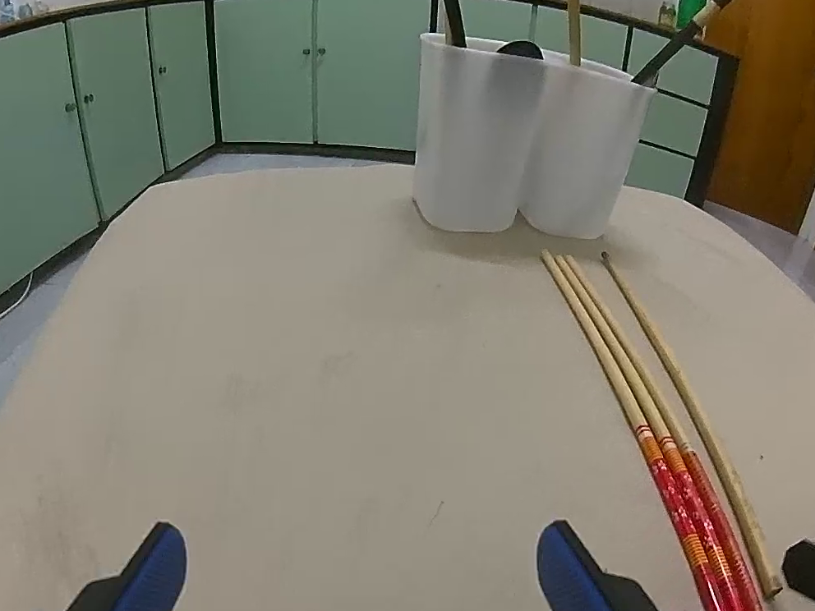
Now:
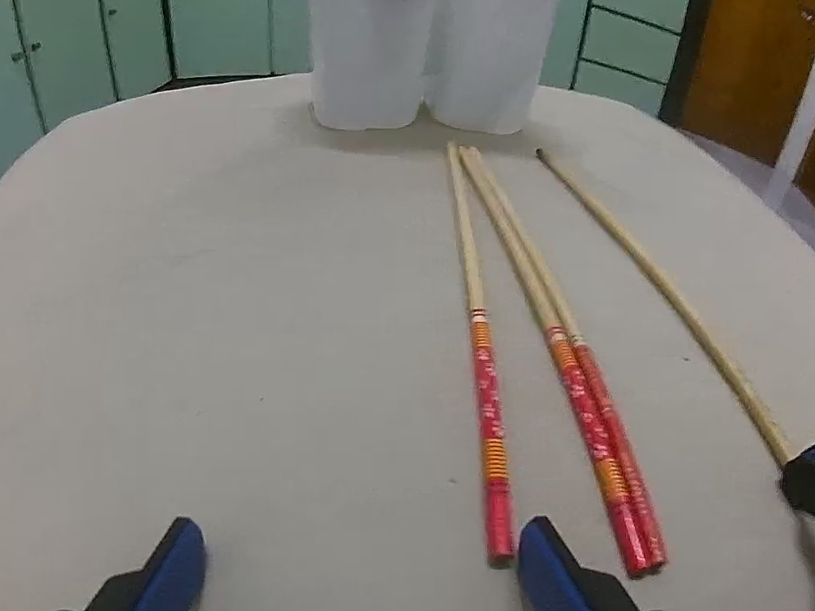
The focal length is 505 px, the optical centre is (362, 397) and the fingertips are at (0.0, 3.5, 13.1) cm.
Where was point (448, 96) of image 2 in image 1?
[540, 202]
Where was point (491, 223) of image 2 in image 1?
[585, 333]
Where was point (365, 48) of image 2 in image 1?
[478, 156]
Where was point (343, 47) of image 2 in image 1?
[457, 153]
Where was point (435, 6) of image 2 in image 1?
[541, 119]
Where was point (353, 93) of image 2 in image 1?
[462, 198]
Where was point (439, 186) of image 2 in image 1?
[546, 296]
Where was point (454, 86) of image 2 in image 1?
[547, 193]
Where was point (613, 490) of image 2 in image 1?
[699, 561]
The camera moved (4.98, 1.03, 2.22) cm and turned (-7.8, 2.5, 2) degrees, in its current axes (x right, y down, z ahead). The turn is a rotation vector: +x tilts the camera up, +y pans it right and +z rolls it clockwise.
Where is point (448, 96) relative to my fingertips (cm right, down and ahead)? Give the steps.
Match in image 1: (540, 202)
Lens distortion: too large to triangulate
Depth by eye ≈ 27.1 cm
Right of the camera ≈ 5.3 cm
Down from the camera ≈ -18.8 cm
Offset = (right, down, depth) - fingertips = (5.3, -18.8, 27.1) - (0.0, 3.5, 13.1) = (5.3, -22.3, 14.0) cm
Would the fingertips close on that exact spot? no
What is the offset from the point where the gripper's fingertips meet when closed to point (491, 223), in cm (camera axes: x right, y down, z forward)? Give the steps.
Match in image 1: (585, 333)
Lens distortion: too large to triangulate
Depth by eye ≈ 21.3 cm
Right of the camera ≈ 5.8 cm
Down from the camera ≈ -7.9 cm
Offset = (right, down, depth) - fingertips = (5.8, -7.9, 21.3) - (0.0, 3.5, 13.1) = (5.8, -11.4, 8.2) cm
Would the fingertips close on that exact spot? no
